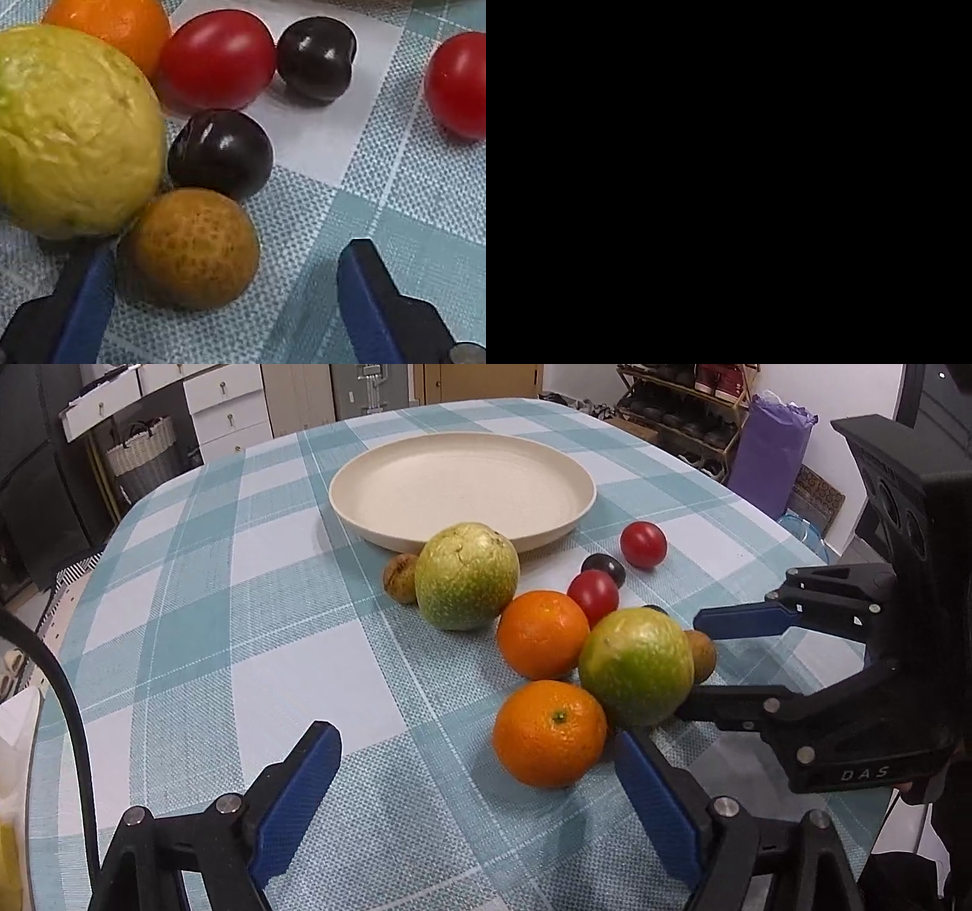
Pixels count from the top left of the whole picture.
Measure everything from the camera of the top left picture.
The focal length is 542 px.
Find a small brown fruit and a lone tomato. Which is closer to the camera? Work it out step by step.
Small brown fruit: pixel (191, 247), depth: about 10.2 cm
Lone tomato: pixel (474, 84), depth: about 12.9 cm
Comparison: 10.2 < 12.9
Closer: small brown fruit
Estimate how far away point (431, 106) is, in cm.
14.0
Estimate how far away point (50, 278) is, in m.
0.122
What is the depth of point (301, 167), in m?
0.142
